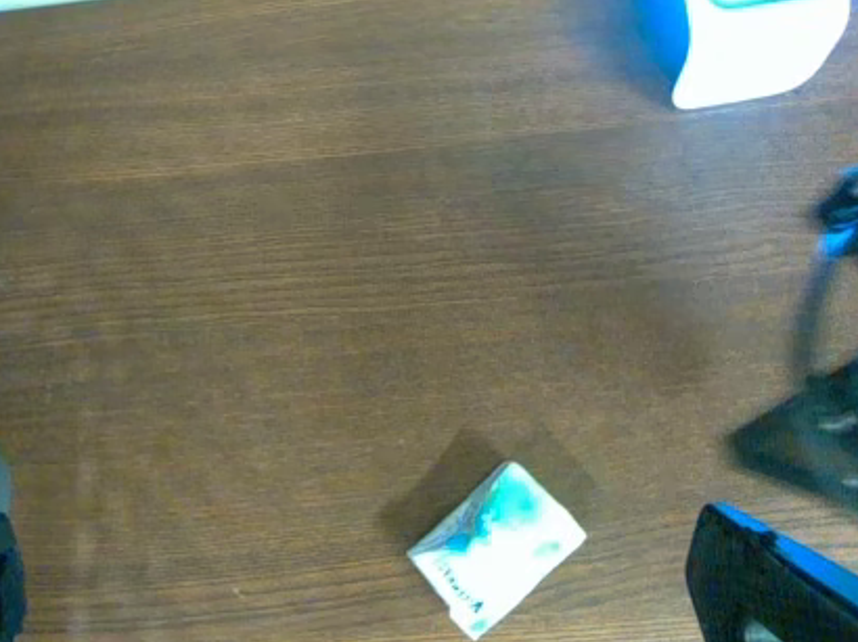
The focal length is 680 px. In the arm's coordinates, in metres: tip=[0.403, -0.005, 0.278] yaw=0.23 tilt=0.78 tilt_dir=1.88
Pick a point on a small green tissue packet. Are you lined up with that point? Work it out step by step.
Small green tissue packet: at (509, 534)
Where the gripper would land, going straight down: (397, 534)
Gap right in the image ≈ 0.057 m
Gap up in the image ≈ 0.000 m
Image right, in the arm's axes = (cos(yaw), sin(yaw)) = (cos(0.23), sin(0.23)) = (0.974, 0.228)
Image up, in the arm's axes = (-sin(yaw), cos(yaw)) = (-0.228, 0.974)
Move = gap right × image right + gap up × image up = 0.057 × (0.974, 0.228) + 0.000 × (-0.228, 0.974) = (0.056, 0.013) m
New position = tip + move = (0.403, -0.005) + (0.056, 0.013) = (0.459, 0.008) m
Length of the move = √(0.056² + 0.013²) = 0.057 m
Lined up (within 0.02 m)? 0.057 ≥ 0.02, so no
